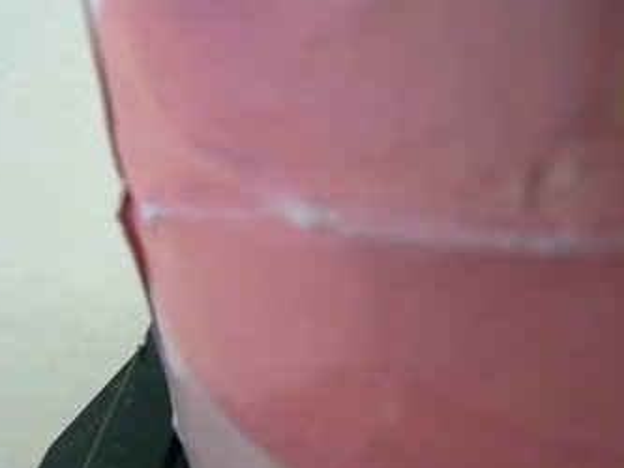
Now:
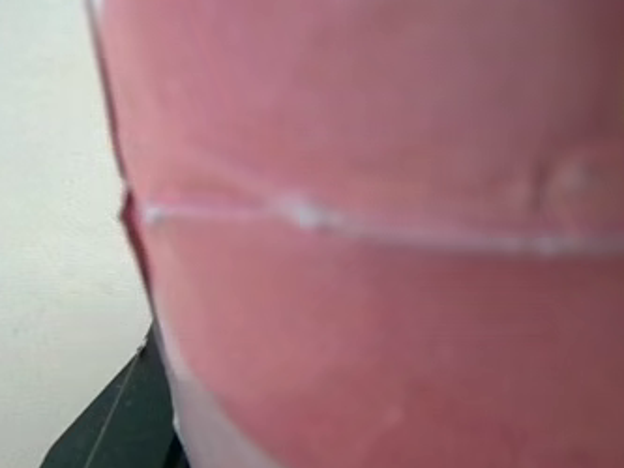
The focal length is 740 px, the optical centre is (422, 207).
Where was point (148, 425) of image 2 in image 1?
on the gripper
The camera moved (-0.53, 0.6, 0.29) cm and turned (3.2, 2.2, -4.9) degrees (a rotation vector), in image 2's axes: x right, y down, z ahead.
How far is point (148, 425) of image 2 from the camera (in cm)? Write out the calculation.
Same point in image 1: it moves with the camera, so can't triangulate
Estimated depth ~ 6.8 cm
